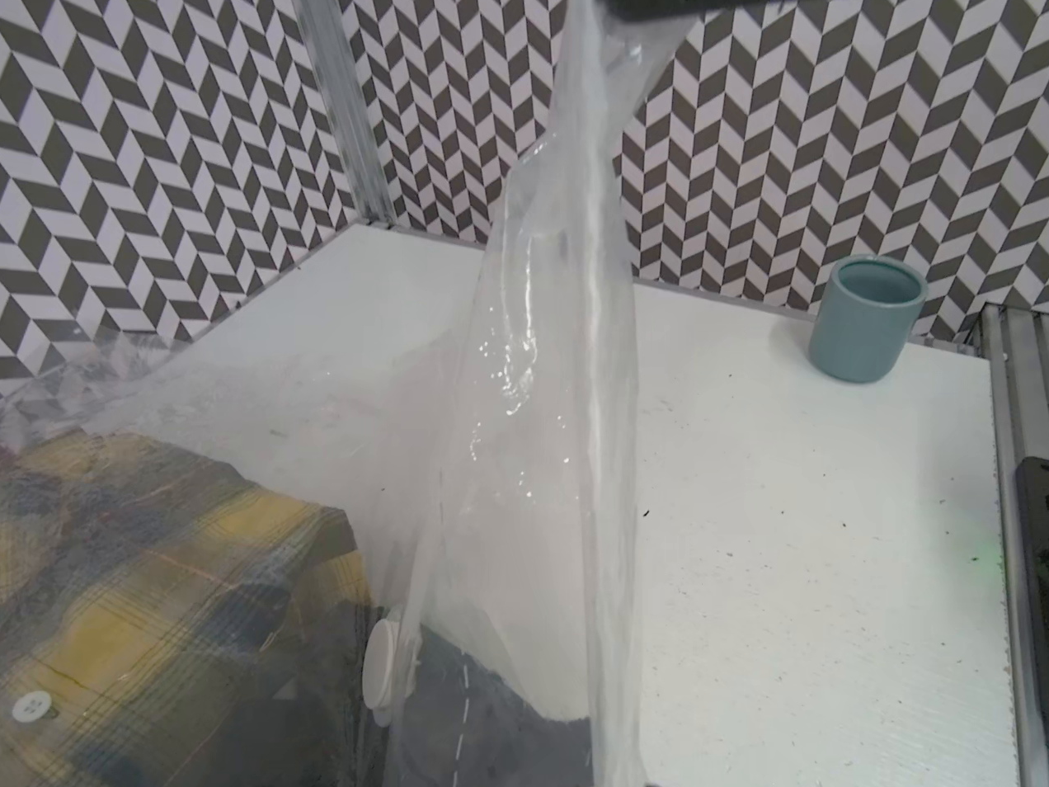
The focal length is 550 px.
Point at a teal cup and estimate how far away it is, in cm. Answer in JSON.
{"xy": [869, 319], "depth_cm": 43.0}
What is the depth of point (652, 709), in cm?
30.1
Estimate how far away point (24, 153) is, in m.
0.420
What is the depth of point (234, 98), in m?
0.533
